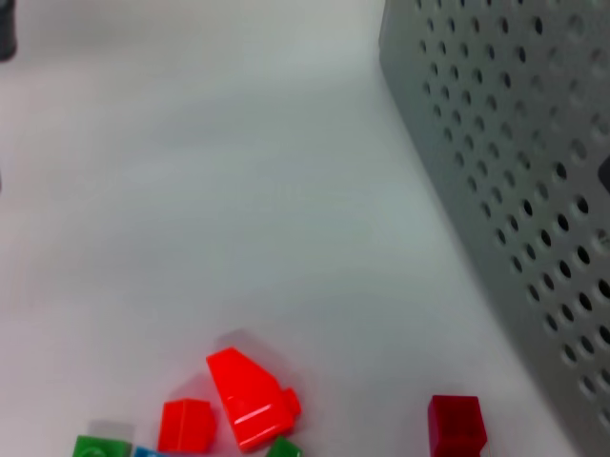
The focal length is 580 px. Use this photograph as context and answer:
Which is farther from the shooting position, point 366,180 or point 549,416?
point 366,180

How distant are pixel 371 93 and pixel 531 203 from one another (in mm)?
110

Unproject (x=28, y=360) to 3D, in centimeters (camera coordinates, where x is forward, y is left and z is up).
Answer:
(20.2, 9.8, -4.5)

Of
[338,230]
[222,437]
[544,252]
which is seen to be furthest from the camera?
[338,230]

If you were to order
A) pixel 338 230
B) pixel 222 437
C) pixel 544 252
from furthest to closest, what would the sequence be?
pixel 338 230
pixel 222 437
pixel 544 252

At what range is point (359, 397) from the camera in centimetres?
20.4

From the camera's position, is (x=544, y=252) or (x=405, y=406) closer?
(x=544, y=252)

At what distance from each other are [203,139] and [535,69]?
138 mm

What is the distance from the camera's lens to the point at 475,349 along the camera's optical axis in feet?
0.697

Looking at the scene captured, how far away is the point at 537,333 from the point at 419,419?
5.0cm

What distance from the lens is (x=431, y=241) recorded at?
8.99 inches

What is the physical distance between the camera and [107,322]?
0.686 feet

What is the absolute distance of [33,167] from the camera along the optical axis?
23.1 cm

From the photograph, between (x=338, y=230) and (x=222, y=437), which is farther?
(x=338, y=230)

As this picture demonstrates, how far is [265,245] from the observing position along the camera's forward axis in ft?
0.735

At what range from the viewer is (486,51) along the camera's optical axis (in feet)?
0.534

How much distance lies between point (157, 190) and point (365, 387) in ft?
0.363

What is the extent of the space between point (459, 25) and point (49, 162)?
0.164m

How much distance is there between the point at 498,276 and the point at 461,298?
26 millimetres

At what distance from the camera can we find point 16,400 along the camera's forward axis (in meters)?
0.197

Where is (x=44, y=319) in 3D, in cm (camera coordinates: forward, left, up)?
(20.8, 9.5, -3.2)

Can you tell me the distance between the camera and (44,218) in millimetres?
223

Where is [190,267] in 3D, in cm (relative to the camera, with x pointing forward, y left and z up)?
(21.9, 4.6, -1.4)
